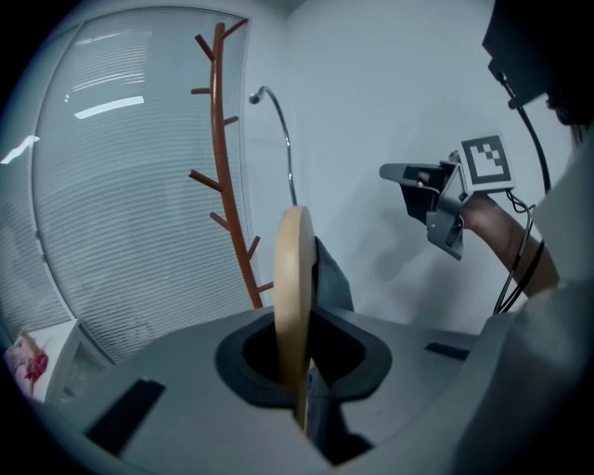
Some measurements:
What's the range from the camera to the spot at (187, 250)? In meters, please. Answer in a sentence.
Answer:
From where the picture was taken, the spot at (187, 250) is about 0.483 meters away.
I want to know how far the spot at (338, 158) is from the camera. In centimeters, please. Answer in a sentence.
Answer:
The z-distance from the camera to the spot at (338, 158) is 50.8 centimeters.
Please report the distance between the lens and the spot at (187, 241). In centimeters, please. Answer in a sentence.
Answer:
The spot at (187, 241) is at a depth of 47.9 centimeters.
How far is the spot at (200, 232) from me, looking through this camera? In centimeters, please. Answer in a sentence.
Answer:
The spot at (200, 232) appears at a camera distance of 50.6 centimeters.
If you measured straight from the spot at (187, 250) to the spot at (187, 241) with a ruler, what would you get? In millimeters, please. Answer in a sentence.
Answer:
Taking depth into account, the spot at (187, 250) and the spot at (187, 241) are 35 millimeters apart.
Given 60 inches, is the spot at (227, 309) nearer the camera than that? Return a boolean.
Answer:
True
